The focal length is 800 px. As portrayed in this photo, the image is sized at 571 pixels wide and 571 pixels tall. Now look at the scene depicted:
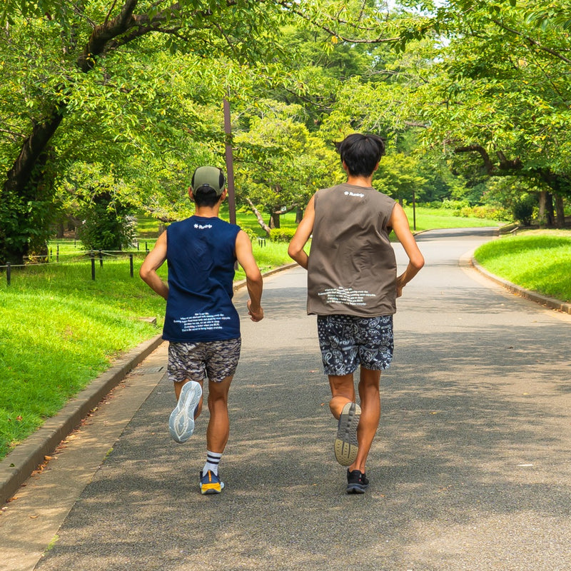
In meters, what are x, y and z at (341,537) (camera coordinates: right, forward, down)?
(0.27, 3.90, 1.22)

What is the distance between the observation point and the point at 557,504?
4297mm

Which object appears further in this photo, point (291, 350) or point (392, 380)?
point (291, 350)

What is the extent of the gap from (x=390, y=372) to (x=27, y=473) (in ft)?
14.7

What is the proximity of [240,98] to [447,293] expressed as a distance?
7184mm

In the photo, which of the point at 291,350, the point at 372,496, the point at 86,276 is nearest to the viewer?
the point at 372,496

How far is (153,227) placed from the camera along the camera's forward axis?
75062mm

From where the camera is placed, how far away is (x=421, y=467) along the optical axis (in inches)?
200

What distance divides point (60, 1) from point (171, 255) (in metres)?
5.65

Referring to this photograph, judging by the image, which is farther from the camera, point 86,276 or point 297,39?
point 297,39

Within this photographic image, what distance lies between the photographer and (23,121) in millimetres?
18844

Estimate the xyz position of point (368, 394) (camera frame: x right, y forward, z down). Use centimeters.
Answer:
(49, 469, 64)

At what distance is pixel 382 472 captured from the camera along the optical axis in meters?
5.00

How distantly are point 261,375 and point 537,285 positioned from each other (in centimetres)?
1144

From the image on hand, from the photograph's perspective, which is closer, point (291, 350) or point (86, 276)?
point (291, 350)

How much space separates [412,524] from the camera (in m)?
4.06

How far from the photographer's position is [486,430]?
6.04 meters

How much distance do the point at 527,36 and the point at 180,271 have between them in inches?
418

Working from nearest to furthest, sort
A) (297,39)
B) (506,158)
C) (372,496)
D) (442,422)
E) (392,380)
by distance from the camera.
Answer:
1. (372,496)
2. (442,422)
3. (392,380)
4. (506,158)
5. (297,39)

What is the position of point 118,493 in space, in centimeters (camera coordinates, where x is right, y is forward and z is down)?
(-100, 481, 125)

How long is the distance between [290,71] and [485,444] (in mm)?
9715

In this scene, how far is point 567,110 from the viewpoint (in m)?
15.5

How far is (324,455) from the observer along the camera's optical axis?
17.9ft
